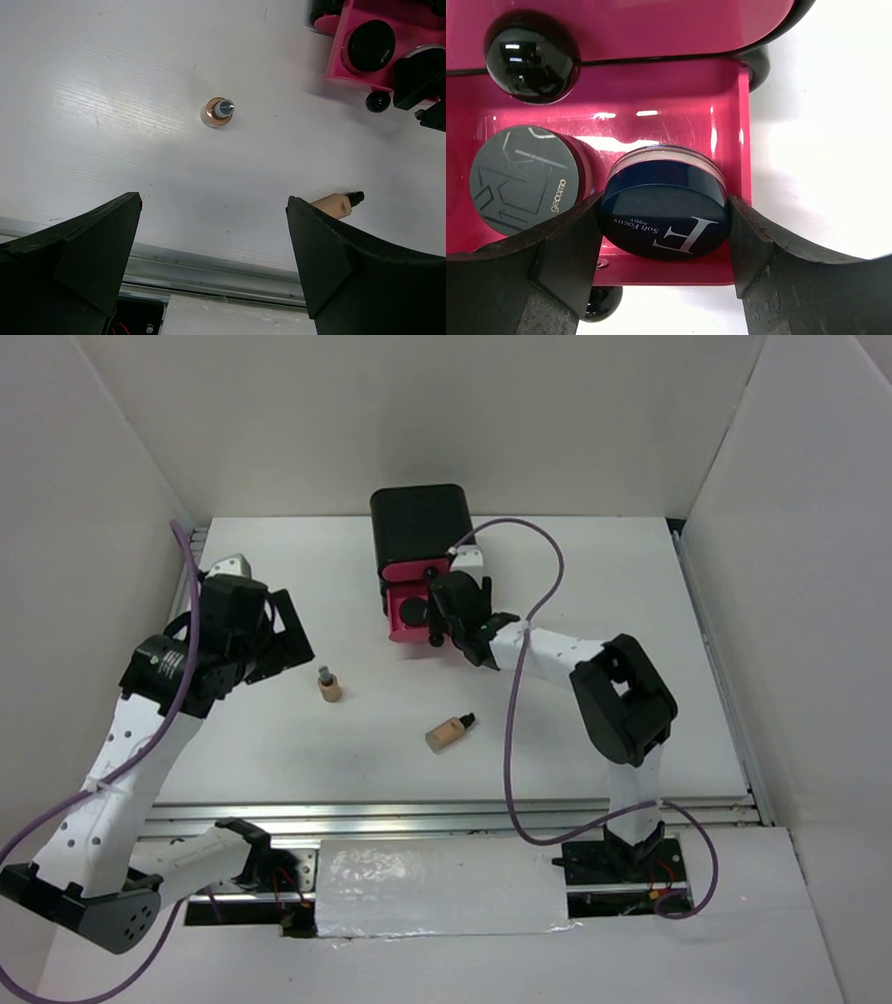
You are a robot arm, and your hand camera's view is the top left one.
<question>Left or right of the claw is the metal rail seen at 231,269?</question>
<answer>right</answer>
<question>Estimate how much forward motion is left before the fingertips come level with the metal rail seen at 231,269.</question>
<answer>7.5 cm</answer>
